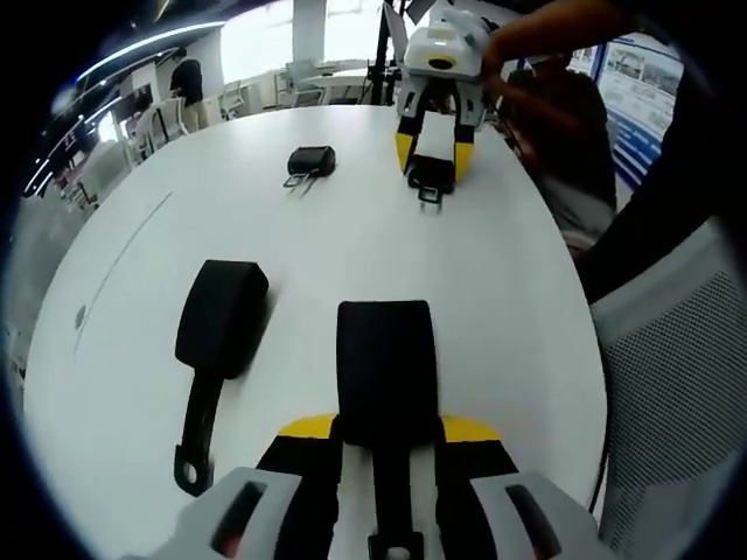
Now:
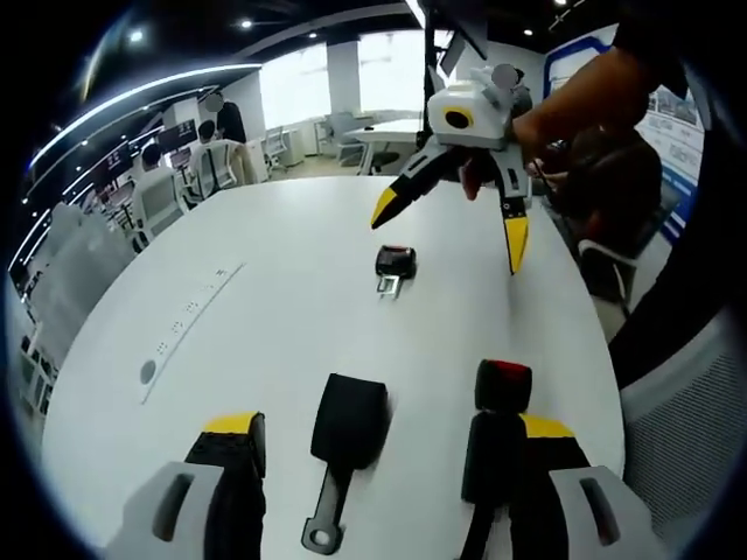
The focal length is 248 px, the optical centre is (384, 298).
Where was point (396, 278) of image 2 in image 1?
[306, 174]
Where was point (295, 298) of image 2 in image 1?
[207, 209]
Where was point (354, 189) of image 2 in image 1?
[292, 117]
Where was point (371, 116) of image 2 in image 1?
[334, 65]
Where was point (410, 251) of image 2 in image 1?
[327, 149]
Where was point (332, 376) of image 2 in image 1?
[207, 262]
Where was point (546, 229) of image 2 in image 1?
[497, 147]
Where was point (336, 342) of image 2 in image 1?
[233, 240]
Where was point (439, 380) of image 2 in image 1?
[337, 269]
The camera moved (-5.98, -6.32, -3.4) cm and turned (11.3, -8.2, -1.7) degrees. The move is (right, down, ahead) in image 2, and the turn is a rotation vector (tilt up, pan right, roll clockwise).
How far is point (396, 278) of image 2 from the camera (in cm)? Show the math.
In image 1: (306, 174)
Lens distortion: too large to triangulate
Depth by eye ≈ 31.8 cm
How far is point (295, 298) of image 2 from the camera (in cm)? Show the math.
In image 1: (207, 209)
Lens distortion: too large to triangulate
Depth by eye ≈ 30.6 cm
